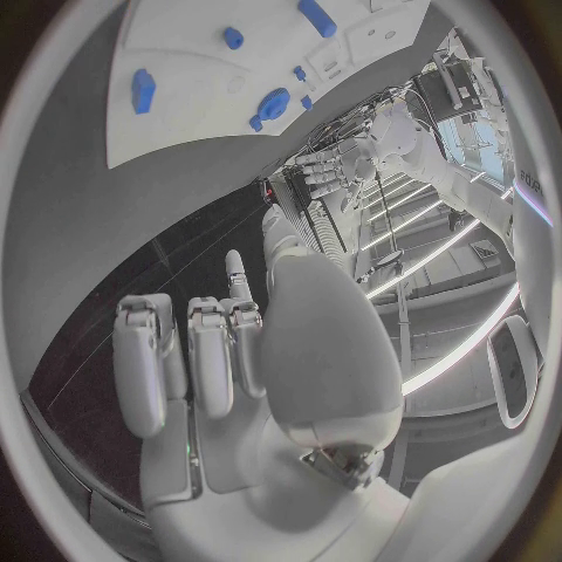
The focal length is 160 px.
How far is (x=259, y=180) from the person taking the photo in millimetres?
644

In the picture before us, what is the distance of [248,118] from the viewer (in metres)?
0.22

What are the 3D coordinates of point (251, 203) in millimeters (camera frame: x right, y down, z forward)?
(-166, -416, 998)

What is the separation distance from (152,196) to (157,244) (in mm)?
556

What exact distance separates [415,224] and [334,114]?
490.6 centimetres

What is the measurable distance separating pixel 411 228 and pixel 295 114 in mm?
5197

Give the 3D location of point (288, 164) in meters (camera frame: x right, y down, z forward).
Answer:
(0.073, -0.537, 0.814)

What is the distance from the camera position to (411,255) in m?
3.46

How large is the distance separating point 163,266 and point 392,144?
948mm

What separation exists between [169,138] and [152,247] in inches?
26.63

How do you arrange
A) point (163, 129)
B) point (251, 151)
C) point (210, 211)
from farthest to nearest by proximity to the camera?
1. point (210, 211)
2. point (251, 151)
3. point (163, 129)

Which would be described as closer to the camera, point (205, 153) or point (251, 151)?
point (205, 153)

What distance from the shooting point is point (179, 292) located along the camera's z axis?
28.81 inches

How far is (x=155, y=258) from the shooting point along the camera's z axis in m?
0.64

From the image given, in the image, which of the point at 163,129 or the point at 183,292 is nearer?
the point at 163,129

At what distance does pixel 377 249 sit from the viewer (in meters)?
4.34

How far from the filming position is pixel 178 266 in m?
0.73

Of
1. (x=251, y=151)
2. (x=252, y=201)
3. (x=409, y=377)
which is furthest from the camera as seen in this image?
(x=409, y=377)

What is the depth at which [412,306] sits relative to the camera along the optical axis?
7.960 feet

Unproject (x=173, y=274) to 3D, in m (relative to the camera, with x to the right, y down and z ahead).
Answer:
(-0.523, -0.025, 0.708)

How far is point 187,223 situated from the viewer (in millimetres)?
741

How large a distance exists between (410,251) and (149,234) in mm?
5329

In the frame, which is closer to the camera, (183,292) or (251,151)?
(251,151)
